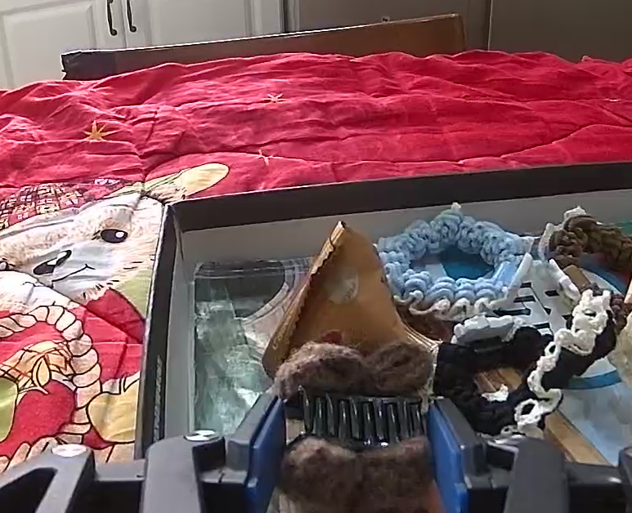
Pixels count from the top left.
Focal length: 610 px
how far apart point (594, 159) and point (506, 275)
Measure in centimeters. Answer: 18.8
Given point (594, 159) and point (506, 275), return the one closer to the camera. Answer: point (506, 275)
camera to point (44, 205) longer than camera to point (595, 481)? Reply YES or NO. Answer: YES
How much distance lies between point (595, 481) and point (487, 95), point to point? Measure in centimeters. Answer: 41.9
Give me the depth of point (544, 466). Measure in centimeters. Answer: 8.9
